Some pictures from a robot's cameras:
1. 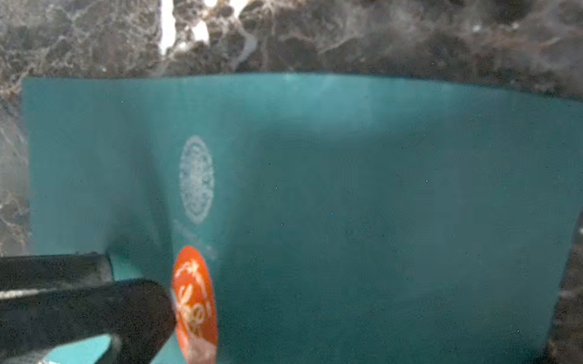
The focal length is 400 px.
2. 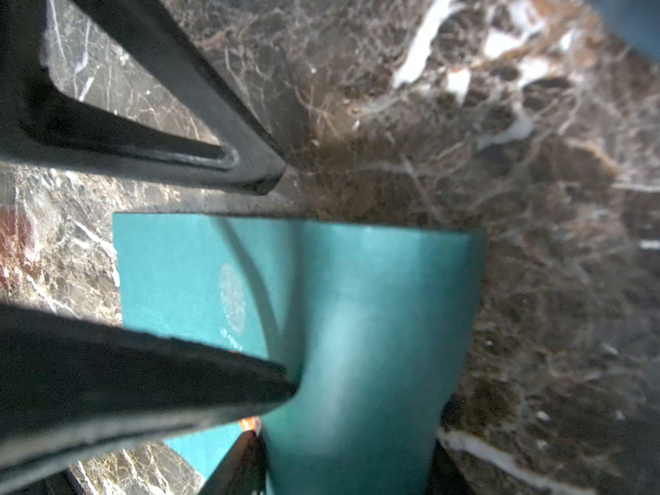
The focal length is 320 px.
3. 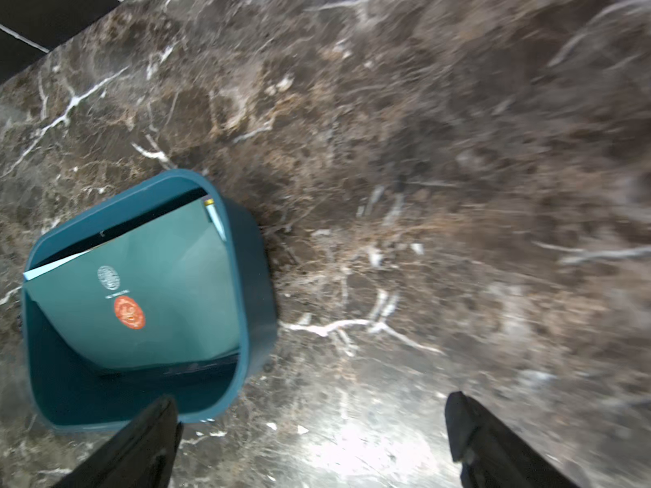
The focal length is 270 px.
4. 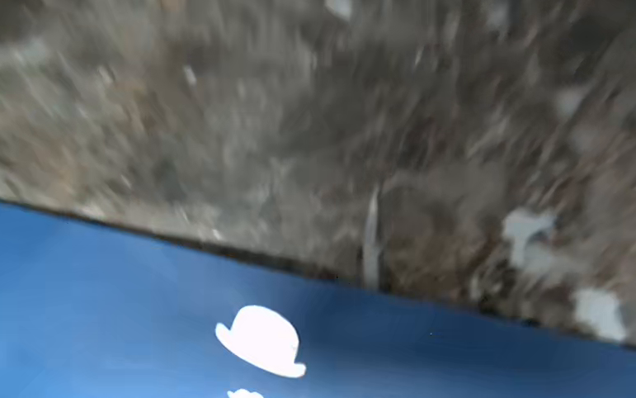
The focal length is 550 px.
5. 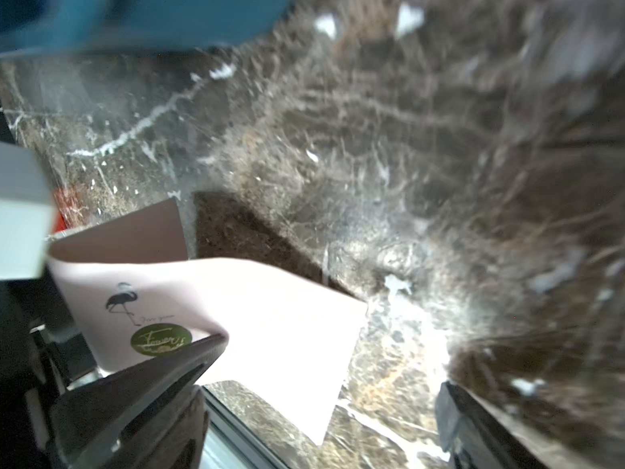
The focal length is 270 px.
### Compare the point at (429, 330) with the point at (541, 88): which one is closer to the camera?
The point at (541, 88) sits closer.

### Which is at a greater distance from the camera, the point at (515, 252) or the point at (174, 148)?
I think the point at (174, 148).

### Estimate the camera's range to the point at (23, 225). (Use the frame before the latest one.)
Roughly 0.141 m.

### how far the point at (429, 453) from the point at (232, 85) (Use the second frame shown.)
Close to 0.124 m.

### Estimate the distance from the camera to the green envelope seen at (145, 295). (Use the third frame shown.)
Approximately 0.208 m.

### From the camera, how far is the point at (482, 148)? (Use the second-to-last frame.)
0.119 m or so.

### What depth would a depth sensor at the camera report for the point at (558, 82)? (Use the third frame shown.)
Close to 0.186 m.

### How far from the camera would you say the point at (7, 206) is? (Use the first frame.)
It's 0.191 m away.

